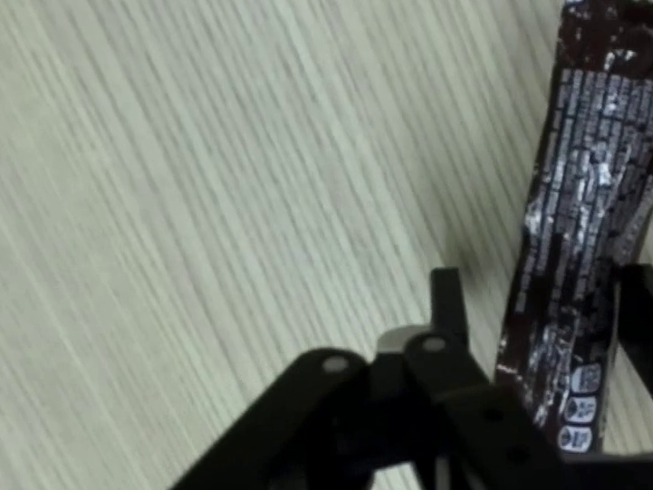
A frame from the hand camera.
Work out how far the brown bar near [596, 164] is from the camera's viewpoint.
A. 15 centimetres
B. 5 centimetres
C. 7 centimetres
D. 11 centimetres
A
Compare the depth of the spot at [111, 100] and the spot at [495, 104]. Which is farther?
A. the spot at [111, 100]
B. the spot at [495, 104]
A
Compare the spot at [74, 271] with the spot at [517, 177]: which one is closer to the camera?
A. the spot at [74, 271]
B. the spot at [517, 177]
B
